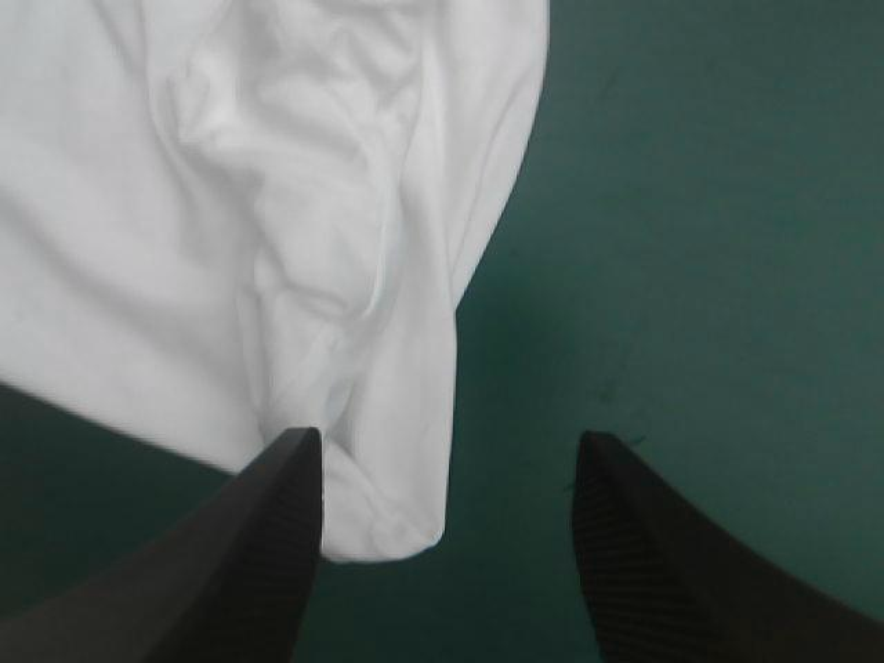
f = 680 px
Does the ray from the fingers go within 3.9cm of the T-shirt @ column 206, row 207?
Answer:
no
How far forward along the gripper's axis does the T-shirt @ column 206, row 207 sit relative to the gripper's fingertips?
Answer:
The axial distance from the jaws to the T-shirt @ column 206, row 207 is 16.8cm.
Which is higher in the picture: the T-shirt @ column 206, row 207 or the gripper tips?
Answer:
The T-shirt @ column 206, row 207 is higher in the picture.
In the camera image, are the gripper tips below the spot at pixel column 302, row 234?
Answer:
Yes.
